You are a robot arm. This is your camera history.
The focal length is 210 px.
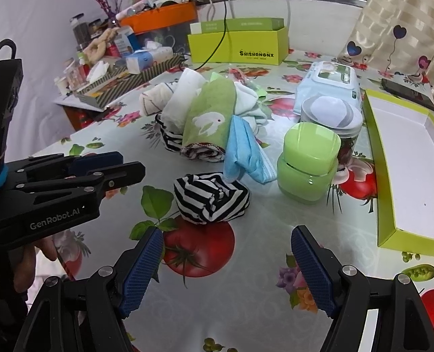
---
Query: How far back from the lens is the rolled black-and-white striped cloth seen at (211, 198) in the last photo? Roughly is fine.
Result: The camera sees the rolled black-and-white striped cloth seen at (211, 198) in the last photo at a depth of 7 inches.
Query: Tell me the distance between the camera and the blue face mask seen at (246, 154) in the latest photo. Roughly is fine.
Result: The distance from the camera to the blue face mask seen at (246, 154) in the latest photo is 7 inches.
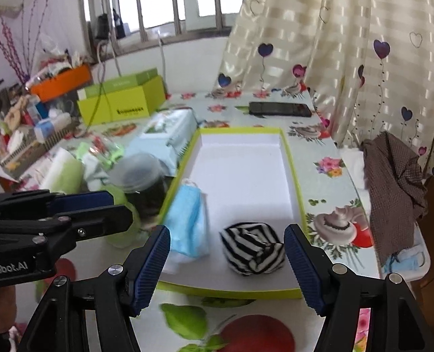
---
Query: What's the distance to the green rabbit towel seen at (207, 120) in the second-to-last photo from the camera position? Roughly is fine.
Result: The green rabbit towel seen at (207, 120) in the second-to-last photo lies at roughly 9 inches from the camera.
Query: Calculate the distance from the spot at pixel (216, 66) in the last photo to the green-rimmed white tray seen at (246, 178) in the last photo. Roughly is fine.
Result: A string stretched from the spot at pixel (216, 66) in the last photo to the green-rimmed white tray seen at (246, 178) in the last photo would measure 19 inches.
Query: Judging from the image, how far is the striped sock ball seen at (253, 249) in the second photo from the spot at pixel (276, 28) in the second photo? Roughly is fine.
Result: In the real scene, the striped sock ball seen at (253, 249) in the second photo and the spot at pixel (276, 28) in the second photo are separated by 21 inches, point to point.
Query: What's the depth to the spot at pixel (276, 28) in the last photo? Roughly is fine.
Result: The z-distance from the camera to the spot at pixel (276, 28) in the last photo is 17 inches.
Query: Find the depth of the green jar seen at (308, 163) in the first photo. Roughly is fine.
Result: From the lens, the green jar seen at (308, 163) in the first photo is about 6 inches away.
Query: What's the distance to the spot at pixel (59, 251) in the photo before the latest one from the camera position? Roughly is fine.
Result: The range from the camera to the spot at pixel (59, 251) in the photo before the latest one is 7 inches.
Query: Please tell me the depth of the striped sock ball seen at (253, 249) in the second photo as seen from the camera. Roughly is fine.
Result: The depth at the striped sock ball seen at (253, 249) in the second photo is 7 inches.
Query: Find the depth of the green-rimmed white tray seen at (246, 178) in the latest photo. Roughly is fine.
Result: The range from the camera to the green-rimmed white tray seen at (246, 178) in the latest photo is 12 inches.
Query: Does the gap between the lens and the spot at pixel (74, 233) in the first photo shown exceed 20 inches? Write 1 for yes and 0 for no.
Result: 0
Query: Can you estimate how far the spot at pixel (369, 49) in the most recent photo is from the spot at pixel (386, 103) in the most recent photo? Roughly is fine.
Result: In the real scene, the spot at pixel (386, 103) in the most recent photo and the spot at pixel (369, 49) in the most recent photo are separated by 8 inches, point to point.
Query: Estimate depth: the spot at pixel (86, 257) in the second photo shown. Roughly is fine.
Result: The camera sees the spot at pixel (86, 257) in the second photo shown at a depth of 9 inches.
